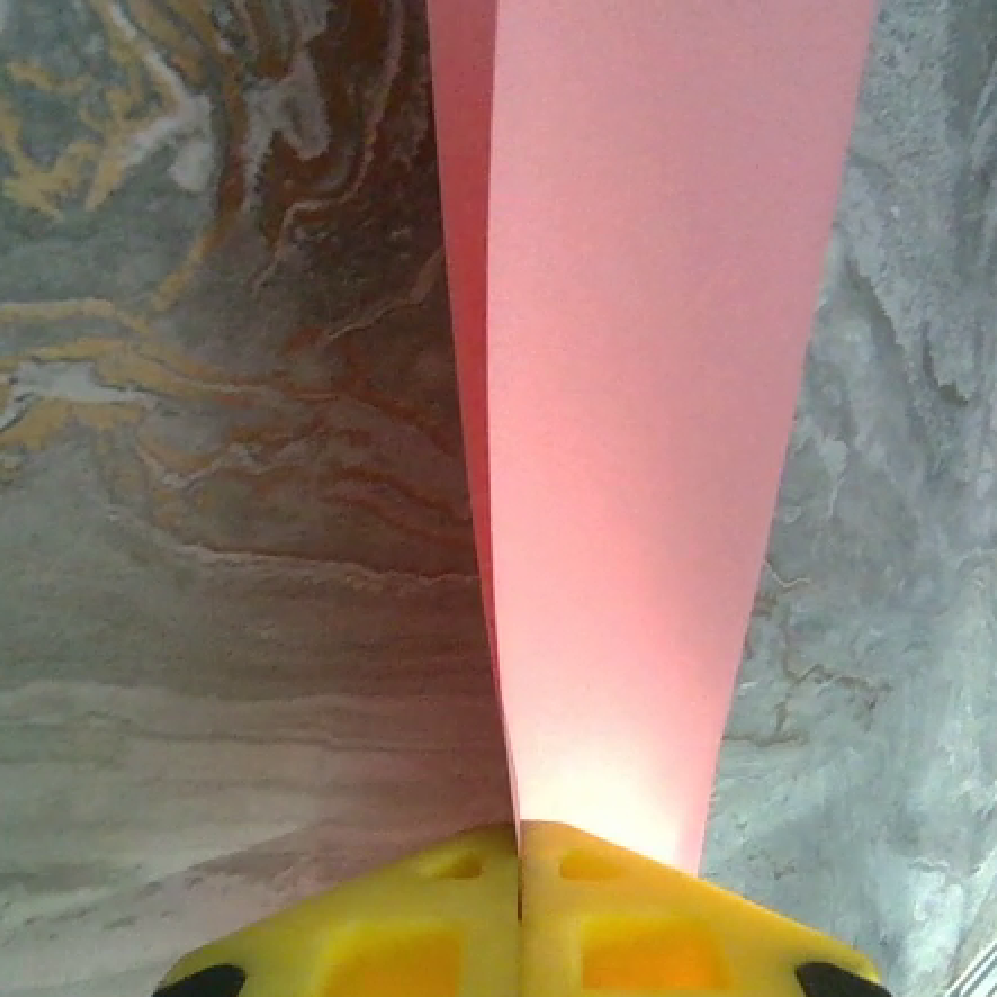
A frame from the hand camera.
> How far does the salmon-pink paper sheet at (642, 151) sit to either side of the jaws?
right: 0.6 inches
> Give the depth of the salmon-pink paper sheet at (642, 151) relative to the camera.
roughly 4.3 inches
> Up or down relative to the camera picture to get the arm pointing at the salmon-pink paper sheet at (642, 151)?
up
